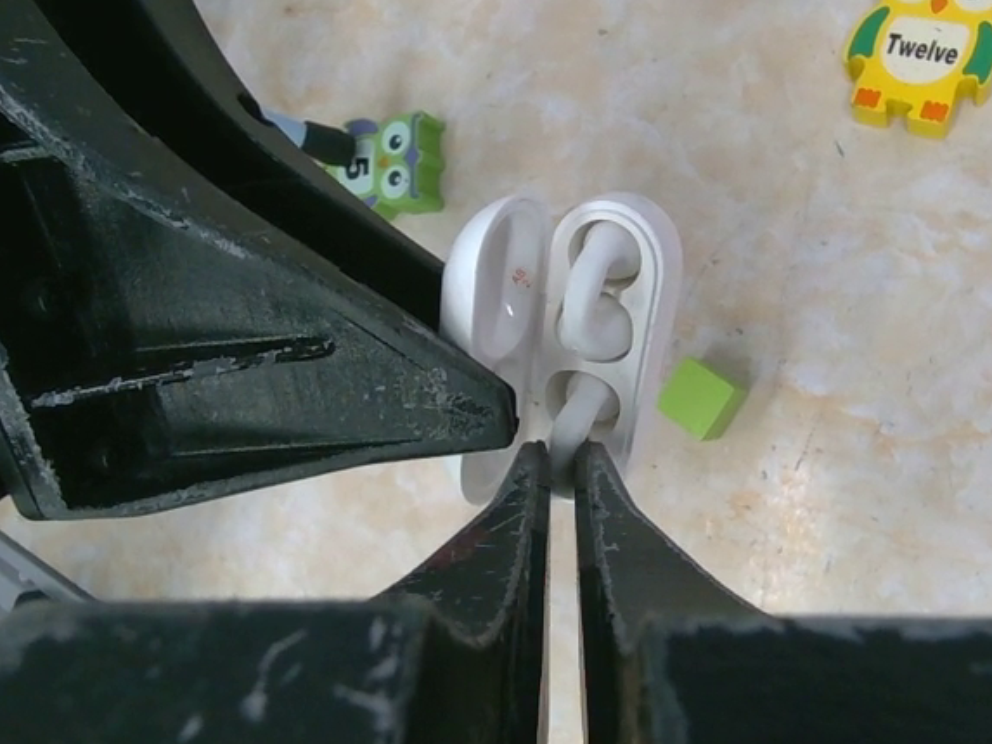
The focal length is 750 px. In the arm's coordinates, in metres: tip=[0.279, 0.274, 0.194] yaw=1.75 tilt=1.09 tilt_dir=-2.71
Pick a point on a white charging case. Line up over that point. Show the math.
White charging case: pixel (504, 281)
Where the gripper would land: (761, 467)
Offset right in the picture ≈ -0.006 m
Offset up in the picture ≈ 0.034 m
Picture right, in the arm's axes = (cos(yaw), sin(yaw)) = (cos(1.75), sin(1.75)) = (-0.178, 0.984)
Picture up, in the arm's axes = (-sin(yaw), cos(yaw)) = (-0.984, -0.178)
Move = offset right × picture right + offset up × picture up = -0.006 × (-0.178, 0.984) + 0.034 × (-0.984, -0.178) = (-0.032, -0.012) m
New position = tip + move = (0.279, 0.274) + (-0.032, -0.012) = (0.247, 0.262) m
Distance to move = √((-0.032)² + (-0.012)²) = 0.034 m
Lined up already (within 0.02 m)? 0.034 ≥ 0.02, so no
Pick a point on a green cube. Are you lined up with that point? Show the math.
Green cube: pixel (703, 400)
Where the gripper would land: (761, 467)
Offset right in the picture ≈ -0.017 m
Offset up in the picture ≈ 0.026 m
Picture right, in the arm's axes = (cos(yaw), sin(yaw)) = (cos(1.75), sin(1.75)) = (-0.178, 0.984)
Picture up, in the arm's axes = (-sin(yaw), cos(yaw)) = (-0.984, -0.178)
Move = offset right × picture right + offset up × picture up = -0.017 × (-0.178, 0.984) + 0.026 × (-0.984, -0.178) = (-0.023, -0.021) m
New position = tip + move = (0.279, 0.274) + (-0.023, -0.021) = (0.256, 0.253) m
Distance to move = √((-0.023)² + (-0.021)²) = 0.031 m
Lined up (within 0.02 m)? 0.031 ≥ 0.02, so no
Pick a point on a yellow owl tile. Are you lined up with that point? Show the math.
Yellow owl tile: pixel (921, 54)
Where the gripper would land: (761, 467)
Offset right in the picture ≈ 0.072 m
Offset up in the picture ≈ 0.153 m
Picture right, in the arm's axes = (cos(yaw), sin(yaw)) = (cos(1.75), sin(1.75)) = (-0.178, 0.984)
Picture up, in the arm's axes = (-sin(yaw), cos(yaw)) = (-0.984, -0.178)
Move = offset right × picture right + offset up × picture up = 0.072 × (-0.178, 0.984) + 0.153 × (-0.984, -0.178) = (-0.163, 0.044) m
New position = tip + move = (0.279, 0.274) + (-0.163, 0.044) = (0.116, 0.318) m
Distance to move = √((-0.163)² + 0.044²) = 0.169 m
Lined up (within 0.02 m)? 0.169 ≥ 0.02, so no
